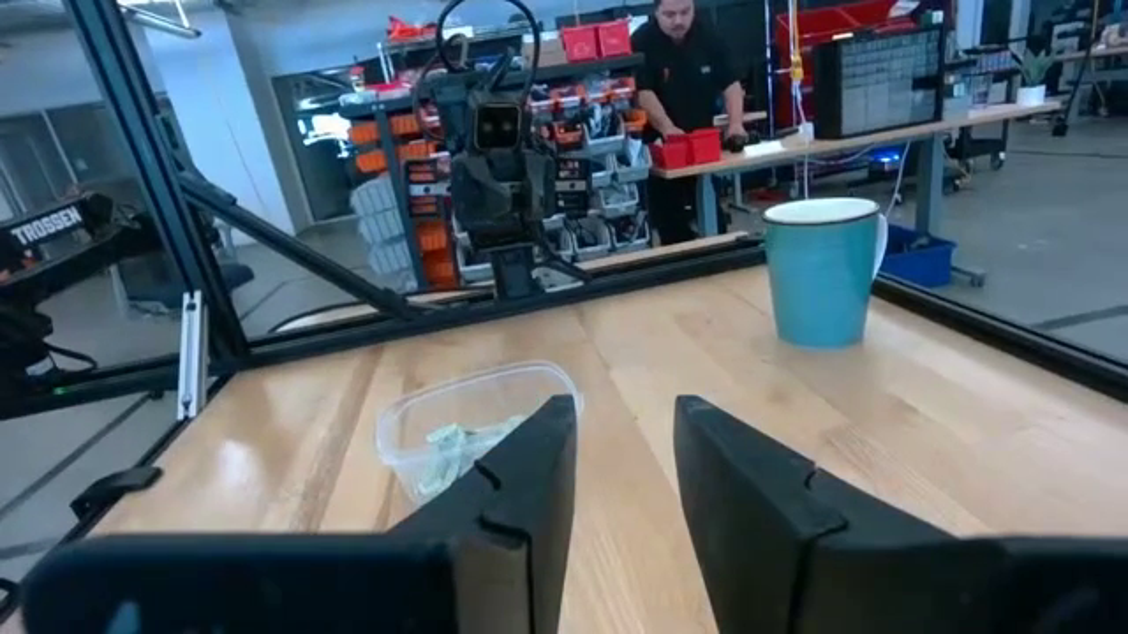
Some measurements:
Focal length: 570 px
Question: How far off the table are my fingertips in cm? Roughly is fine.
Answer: 19

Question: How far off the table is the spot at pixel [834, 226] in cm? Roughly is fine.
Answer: 11

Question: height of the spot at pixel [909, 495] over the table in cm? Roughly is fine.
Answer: 0

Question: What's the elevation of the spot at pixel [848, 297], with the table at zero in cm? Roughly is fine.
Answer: 4

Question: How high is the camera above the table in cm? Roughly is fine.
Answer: 25

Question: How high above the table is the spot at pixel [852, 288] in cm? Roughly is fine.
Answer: 5

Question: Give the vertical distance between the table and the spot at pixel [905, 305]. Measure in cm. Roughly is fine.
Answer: 0

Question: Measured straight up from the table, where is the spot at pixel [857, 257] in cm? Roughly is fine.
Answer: 8

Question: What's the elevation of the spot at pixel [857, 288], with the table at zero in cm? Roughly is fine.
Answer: 5

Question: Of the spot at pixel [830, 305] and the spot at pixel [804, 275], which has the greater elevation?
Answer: spot at pixel [804, 275]

